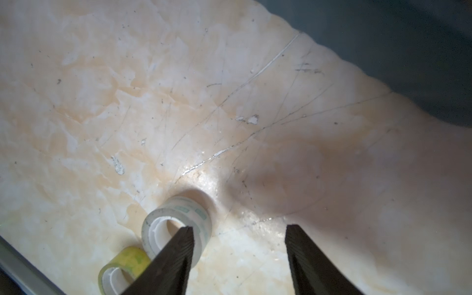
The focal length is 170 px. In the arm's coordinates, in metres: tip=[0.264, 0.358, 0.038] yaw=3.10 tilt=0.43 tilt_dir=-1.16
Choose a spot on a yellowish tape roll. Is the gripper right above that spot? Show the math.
Yellowish tape roll: at (130, 258)
Spot straight below the gripper: (244, 216)
Offset right in the image ≈ -0.093 m
Offset up in the image ≈ -0.039 m
Image right, in the arm's axes = (cos(yaw), sin(yaw)) = (cos(3.10), sin(3.10)) = (-0.999, 0.042)
Image up, in the arm's axes = (-sin(yaw), cos(yaw)) = (-0.042, -0.999)
Move = offset right × image right + offset up × image up = -0.093 × (-0.999, 0.042) + (-0.039) × (-0.042, -0.999) = (0.095, 0.035) m
Goal = tip + move = (0.264, 0.358) + (0.095, 0.035) = (0.359, 0.393) m
Length of the move = √(0.095² + 0.035²) = 0.101 m
Lined up (within 0.02 m)? 0.101 ≥ 0.02, so no
